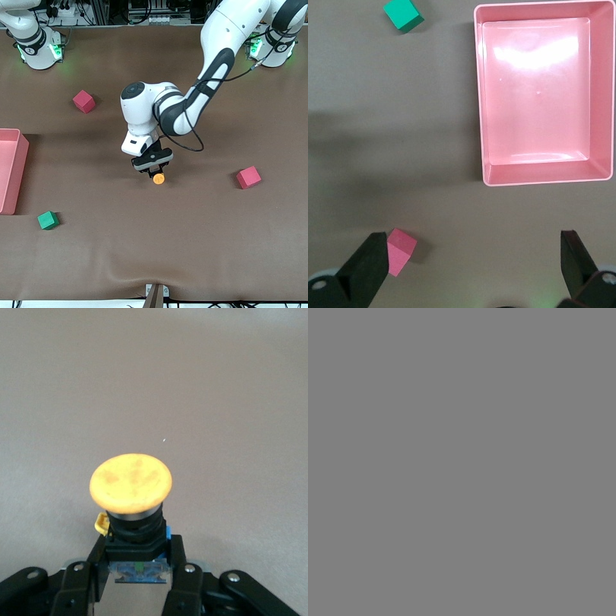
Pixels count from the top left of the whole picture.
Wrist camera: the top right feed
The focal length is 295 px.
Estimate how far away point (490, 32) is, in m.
0.60
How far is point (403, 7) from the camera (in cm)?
54.2
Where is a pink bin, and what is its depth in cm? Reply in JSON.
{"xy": [545, 93], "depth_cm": 62.1}
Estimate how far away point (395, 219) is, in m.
0.68
